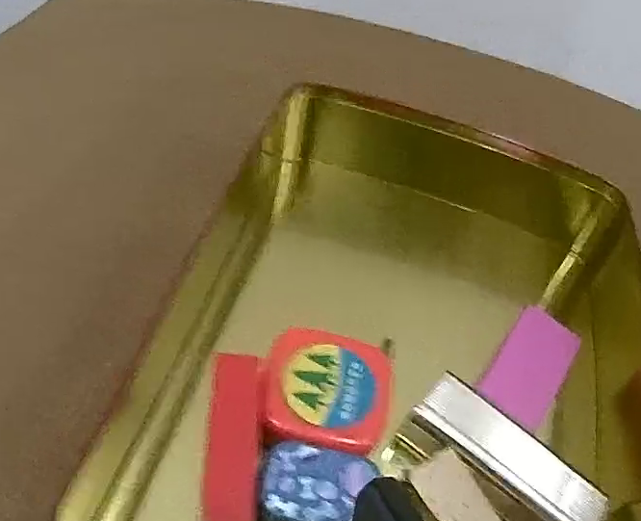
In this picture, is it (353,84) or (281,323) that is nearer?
(281,323)

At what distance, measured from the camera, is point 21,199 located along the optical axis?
274mm

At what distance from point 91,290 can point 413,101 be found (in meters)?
0.244

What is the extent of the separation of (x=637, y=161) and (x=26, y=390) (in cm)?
40.6

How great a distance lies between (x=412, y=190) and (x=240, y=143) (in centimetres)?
9.7

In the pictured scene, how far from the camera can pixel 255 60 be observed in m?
0.397

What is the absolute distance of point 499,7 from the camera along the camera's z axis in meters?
0.449

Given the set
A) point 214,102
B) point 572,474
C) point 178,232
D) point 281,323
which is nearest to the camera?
point 572,474

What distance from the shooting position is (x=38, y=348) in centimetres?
21.4

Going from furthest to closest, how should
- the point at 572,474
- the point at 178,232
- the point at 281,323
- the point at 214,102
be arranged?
the point at 214,102, the point at 178,232, the point at 281,323, the point at 572,474

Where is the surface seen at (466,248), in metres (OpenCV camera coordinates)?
(0.071, -0.007, 0.282)

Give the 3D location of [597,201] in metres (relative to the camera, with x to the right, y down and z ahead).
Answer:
(0.138, -0.031, 0.268)

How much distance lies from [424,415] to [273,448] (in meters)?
0.052

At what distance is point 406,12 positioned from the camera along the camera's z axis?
464 millimetres

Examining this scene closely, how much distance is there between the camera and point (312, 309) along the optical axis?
243 mm

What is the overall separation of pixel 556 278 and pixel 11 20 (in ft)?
1.867

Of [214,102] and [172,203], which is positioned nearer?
[172,203]

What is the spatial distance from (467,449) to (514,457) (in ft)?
0.059

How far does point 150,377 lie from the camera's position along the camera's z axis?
17.4 cm

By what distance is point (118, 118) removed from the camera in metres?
0.331

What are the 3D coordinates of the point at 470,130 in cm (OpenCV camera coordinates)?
(7.2, -6.1, 26.9)

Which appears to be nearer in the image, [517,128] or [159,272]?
[159,272]

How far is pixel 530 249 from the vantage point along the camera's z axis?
28.9 centimetres
